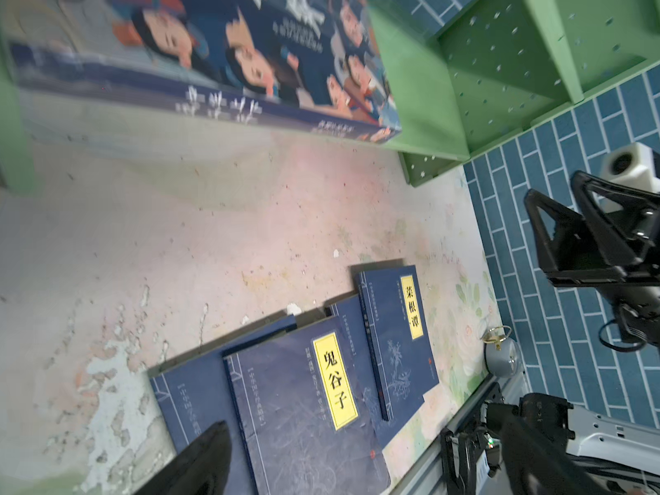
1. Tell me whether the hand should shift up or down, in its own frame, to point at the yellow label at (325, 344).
down
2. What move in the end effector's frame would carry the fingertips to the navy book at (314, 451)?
1.9 in left, 7.3 in down, 4.4 in forward
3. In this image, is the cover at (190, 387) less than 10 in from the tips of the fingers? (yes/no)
yes
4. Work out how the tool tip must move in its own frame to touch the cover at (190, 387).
5.5 in left, 3.6 in down, 4.0 in forward
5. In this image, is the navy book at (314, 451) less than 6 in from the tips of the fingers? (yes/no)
no
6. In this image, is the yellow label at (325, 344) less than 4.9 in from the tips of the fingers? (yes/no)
no
